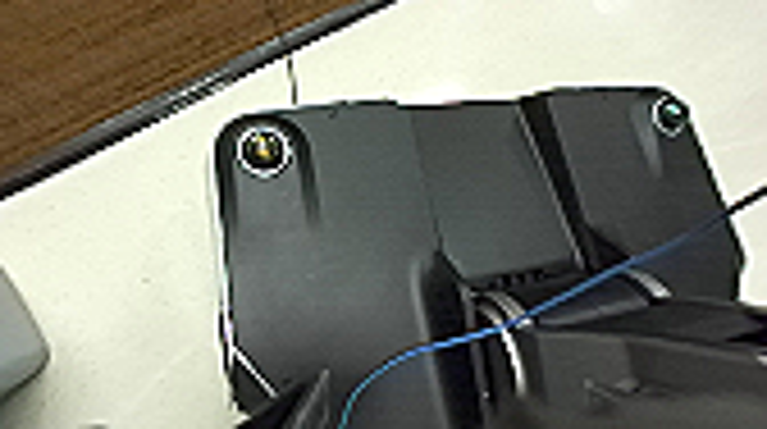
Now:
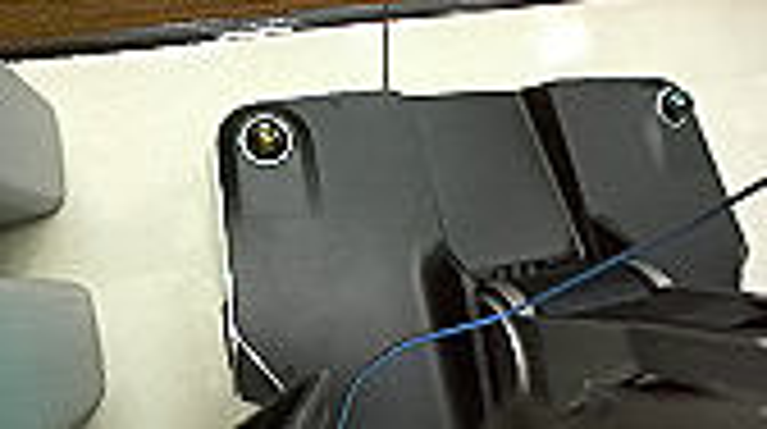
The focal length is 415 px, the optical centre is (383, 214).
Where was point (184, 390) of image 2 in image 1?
out of view
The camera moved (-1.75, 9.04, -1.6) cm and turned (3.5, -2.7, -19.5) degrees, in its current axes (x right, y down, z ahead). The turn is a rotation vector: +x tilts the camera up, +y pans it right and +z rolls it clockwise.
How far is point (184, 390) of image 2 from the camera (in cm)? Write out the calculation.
Same point in image 1: out of view, so can't triangulate
Depth by eye ≈ 64.4 cm
